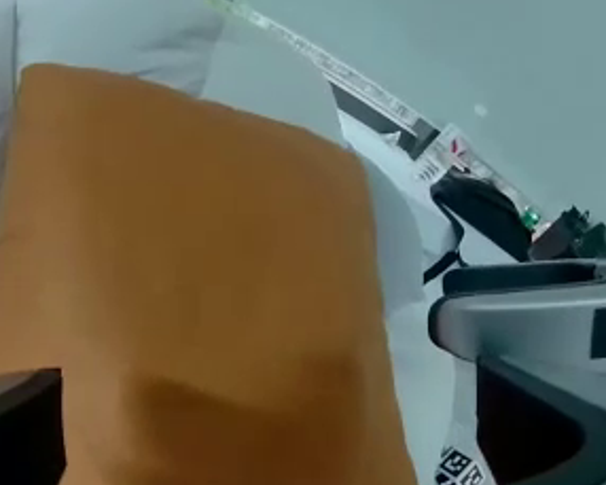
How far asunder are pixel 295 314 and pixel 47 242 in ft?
0.524

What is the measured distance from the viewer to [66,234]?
0.509 feet

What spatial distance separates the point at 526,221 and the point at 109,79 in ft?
3.642

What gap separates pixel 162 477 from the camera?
12.7 cm

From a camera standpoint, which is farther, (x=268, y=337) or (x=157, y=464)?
(x=268, y=337)

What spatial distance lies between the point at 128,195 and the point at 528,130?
95.3cm

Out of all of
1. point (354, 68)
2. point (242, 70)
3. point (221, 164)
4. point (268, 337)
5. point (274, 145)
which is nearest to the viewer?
point (268, 337)

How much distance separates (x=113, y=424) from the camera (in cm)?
12.6

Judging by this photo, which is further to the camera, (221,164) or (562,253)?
(562,253)

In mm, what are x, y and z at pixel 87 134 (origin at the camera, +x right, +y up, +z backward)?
(-153, 76, -190)

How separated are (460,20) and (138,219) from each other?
0.759 m

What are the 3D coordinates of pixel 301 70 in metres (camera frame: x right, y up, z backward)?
(0.001, 0.240, -0.411)

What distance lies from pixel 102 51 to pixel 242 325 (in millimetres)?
299

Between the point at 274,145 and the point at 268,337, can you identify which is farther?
the point at 274,145

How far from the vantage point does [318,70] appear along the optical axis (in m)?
0.437

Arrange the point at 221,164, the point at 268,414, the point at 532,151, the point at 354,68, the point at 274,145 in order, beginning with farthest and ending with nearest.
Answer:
1. the point at 532,151
2. the point at 354,68
3. the point at 274,145
4. the point at 221,164
5. the point at 268,414

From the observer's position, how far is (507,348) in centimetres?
10.9

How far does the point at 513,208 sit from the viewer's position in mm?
759

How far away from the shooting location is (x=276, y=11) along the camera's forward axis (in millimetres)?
567

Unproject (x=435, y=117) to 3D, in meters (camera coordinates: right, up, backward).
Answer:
(0.332, 0.304, -0.732)

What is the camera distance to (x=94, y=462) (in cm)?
11.6

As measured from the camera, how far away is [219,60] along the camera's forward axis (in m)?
0.348

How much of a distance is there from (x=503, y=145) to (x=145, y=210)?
0.905 meters
